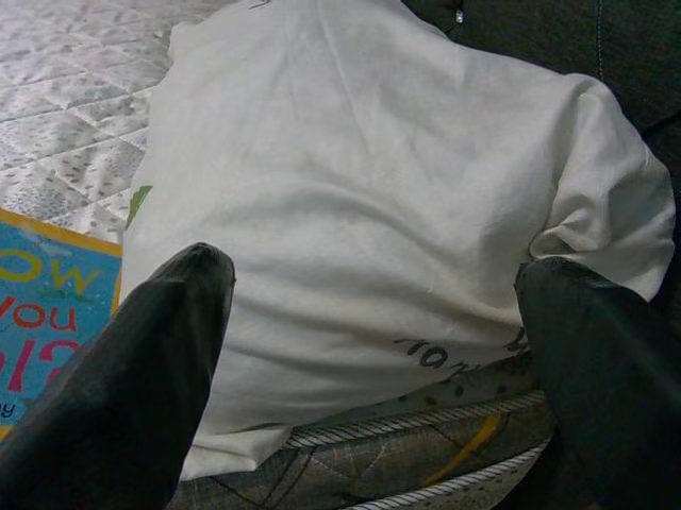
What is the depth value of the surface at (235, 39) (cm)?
37.6
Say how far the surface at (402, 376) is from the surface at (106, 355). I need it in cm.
20.5
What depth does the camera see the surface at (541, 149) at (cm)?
21.8
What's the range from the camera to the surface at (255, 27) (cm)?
38.5
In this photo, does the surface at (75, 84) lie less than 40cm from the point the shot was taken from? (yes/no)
No.
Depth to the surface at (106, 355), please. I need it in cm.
6.1
